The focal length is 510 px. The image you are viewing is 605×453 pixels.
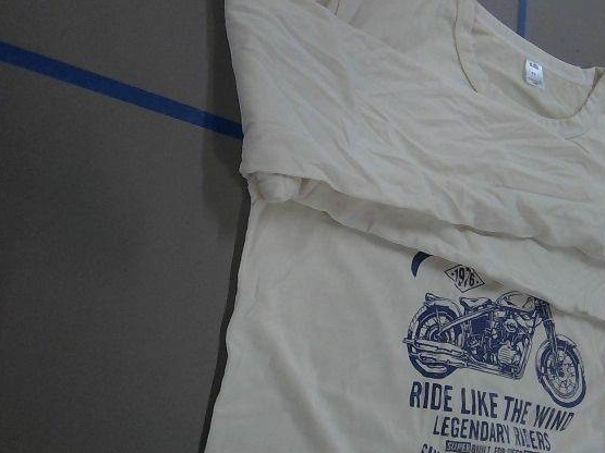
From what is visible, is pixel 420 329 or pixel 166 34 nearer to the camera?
pixel 166 34

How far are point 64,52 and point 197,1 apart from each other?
0.086 meters

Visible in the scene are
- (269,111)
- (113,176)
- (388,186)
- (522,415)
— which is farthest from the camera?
(522,415)

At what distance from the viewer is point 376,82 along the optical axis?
1.176ft

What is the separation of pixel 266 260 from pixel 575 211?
0.276 metres

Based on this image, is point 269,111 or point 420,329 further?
point 420,329

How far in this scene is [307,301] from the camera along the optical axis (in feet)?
1.014

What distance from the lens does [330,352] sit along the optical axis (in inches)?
12.22

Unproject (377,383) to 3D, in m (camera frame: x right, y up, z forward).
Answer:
(0.048, -0.100, 0.322)

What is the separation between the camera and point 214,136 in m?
0.300

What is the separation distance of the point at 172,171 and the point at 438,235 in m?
0.186

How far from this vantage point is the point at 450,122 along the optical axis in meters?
0.382

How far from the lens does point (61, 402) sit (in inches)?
9.61

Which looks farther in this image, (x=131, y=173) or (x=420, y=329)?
(x=420, y=329)

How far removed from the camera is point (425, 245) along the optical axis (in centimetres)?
34.8

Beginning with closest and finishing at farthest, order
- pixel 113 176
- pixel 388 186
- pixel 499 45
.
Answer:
1. pixel 113 176
2. pixel 388 186
3. pixel 499 45

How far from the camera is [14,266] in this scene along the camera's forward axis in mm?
244

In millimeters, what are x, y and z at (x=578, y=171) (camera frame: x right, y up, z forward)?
(239, 48, 440)

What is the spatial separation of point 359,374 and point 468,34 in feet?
0.912

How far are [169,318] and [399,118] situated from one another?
20.9 centimetres

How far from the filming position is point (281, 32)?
1.081 feet

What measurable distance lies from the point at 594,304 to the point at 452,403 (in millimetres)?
167

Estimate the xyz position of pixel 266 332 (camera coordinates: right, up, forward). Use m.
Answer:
(-0.021, -0.062, 0.294)
